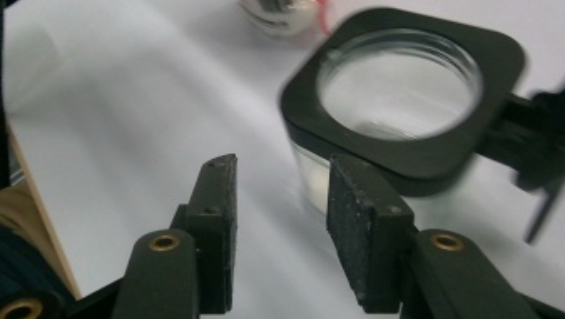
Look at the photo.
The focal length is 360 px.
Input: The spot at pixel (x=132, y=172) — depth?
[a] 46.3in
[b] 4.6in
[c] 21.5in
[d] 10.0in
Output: d
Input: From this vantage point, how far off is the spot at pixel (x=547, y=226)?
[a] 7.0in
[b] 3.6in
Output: a
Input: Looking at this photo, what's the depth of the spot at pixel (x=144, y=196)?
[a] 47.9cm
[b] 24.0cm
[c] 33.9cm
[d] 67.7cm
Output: b
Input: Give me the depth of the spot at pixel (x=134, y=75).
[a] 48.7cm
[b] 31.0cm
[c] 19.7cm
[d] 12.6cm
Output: b
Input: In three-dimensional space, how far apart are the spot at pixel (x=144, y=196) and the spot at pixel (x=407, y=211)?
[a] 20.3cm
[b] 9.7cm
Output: a
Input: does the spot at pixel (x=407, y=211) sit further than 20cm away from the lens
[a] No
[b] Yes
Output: a
